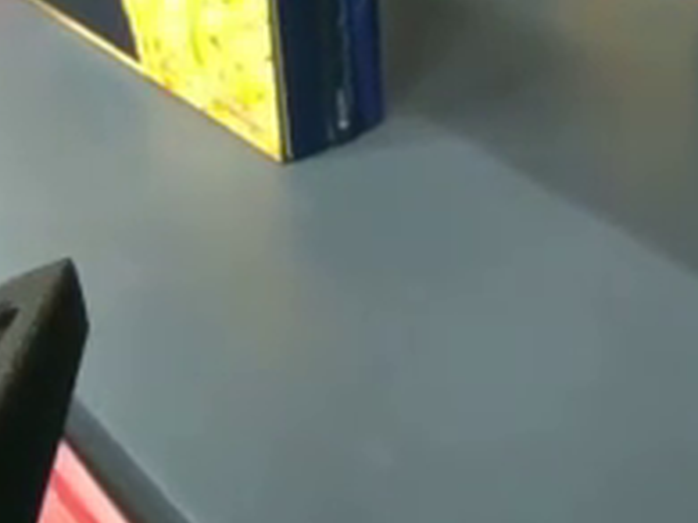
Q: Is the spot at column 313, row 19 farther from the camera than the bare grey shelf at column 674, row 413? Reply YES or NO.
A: YES
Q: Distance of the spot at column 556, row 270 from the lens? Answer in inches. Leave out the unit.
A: 11.7
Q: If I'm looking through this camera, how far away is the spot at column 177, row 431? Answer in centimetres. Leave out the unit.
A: 26.8
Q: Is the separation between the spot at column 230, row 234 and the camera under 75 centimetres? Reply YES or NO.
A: YES
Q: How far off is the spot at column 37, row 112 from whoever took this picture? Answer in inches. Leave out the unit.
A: 14.9
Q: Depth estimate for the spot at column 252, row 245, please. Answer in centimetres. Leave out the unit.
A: 31.6
